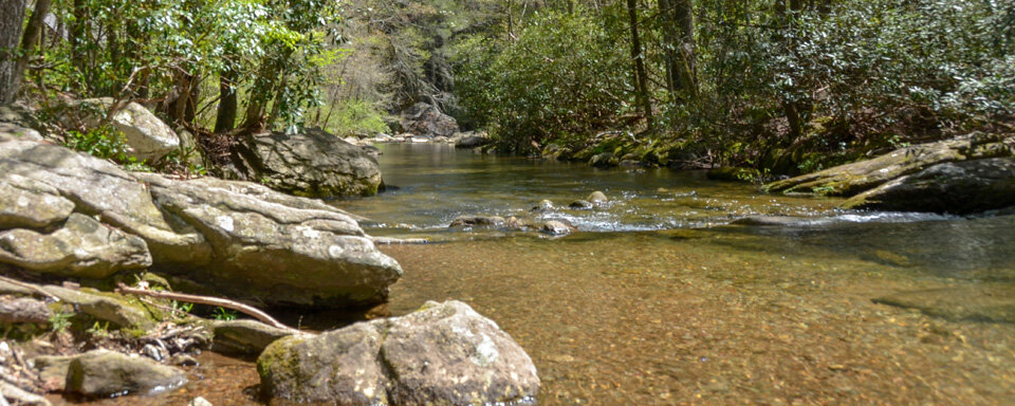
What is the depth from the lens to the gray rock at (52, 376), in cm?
331.6
